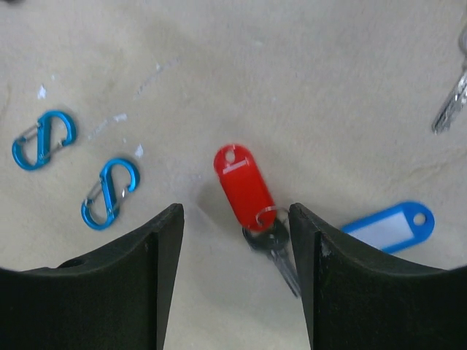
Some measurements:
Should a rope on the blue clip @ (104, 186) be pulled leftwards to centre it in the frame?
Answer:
no
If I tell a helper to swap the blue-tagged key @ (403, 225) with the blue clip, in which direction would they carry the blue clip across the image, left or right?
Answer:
right
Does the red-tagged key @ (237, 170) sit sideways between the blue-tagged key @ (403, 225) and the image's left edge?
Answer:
yes
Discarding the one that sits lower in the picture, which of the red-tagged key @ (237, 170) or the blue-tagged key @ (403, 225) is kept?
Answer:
the red-tagged key
